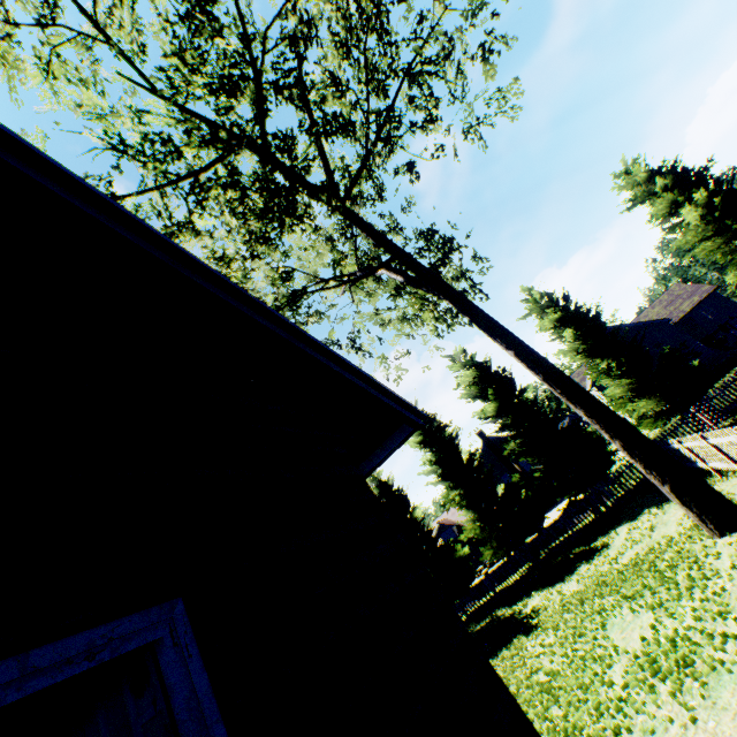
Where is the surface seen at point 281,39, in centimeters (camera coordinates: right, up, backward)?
(-249, 940, -1054)

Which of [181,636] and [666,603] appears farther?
[666,603]

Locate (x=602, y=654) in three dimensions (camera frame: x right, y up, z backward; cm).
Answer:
(449, -548, -706)

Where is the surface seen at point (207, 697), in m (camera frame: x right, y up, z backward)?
(-0.53, -1.09, -1.22)

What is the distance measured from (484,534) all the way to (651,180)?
24.5 meters

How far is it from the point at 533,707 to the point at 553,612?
500cm

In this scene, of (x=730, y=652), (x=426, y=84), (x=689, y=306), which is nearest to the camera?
(x=730, y=652)

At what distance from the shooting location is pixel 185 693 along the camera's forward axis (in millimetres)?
1188

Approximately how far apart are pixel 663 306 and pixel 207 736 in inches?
2611

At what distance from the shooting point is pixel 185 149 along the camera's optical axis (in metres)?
11.2

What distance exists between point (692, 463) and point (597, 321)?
1093 cm

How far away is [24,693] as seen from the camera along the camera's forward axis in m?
0.94

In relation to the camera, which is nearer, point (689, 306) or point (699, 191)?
point (699, 191)

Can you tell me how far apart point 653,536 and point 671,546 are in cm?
226

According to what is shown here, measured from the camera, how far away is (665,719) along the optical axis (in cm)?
479

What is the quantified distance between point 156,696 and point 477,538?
803 inches

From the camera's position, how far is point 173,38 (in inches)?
426

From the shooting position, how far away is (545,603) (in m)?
12.8

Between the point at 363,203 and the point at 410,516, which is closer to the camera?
the point at 363,203

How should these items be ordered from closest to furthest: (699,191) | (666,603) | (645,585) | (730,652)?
(730,652)
(666,603)
(645,585)
(699,191)

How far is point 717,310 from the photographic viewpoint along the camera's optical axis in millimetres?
46469

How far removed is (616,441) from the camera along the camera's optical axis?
9133mm

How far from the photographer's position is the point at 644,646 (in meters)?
6.37
